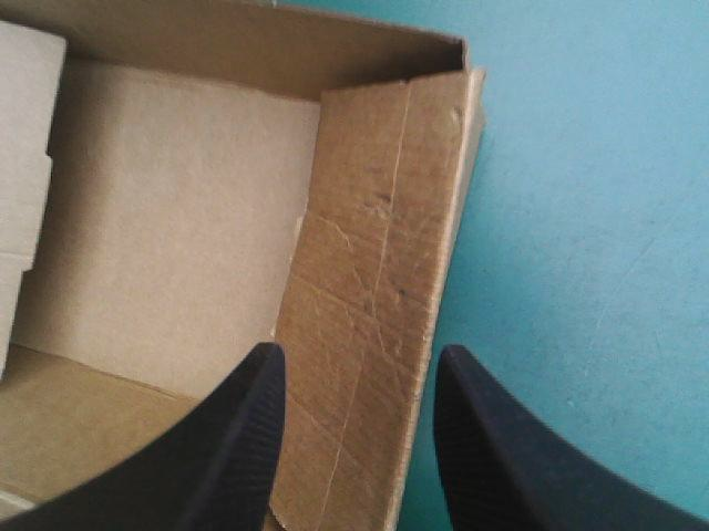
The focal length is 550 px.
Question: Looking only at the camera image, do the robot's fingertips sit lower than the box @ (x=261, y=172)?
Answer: yes

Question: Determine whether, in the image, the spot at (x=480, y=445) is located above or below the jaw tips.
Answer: below

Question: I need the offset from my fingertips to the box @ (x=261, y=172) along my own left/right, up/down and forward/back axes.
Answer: 51 mm to the left, then 3 mm up, then 185 mm forward

